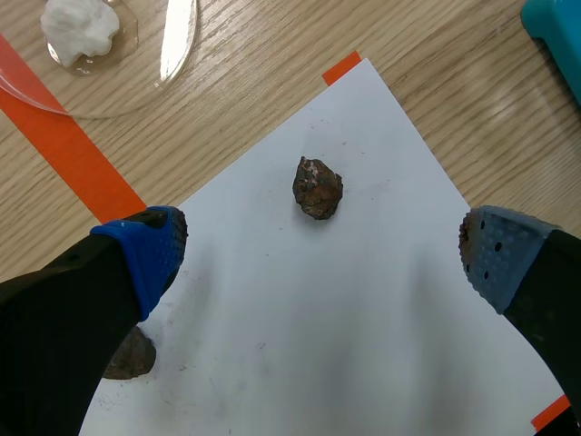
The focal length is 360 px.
[request] Along the camera axes (x right, y down, z forward), how far is the brown mineral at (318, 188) from the camera in each direction? Give signed values in cm.
[reply] [1.0, -1.4, 14.0]
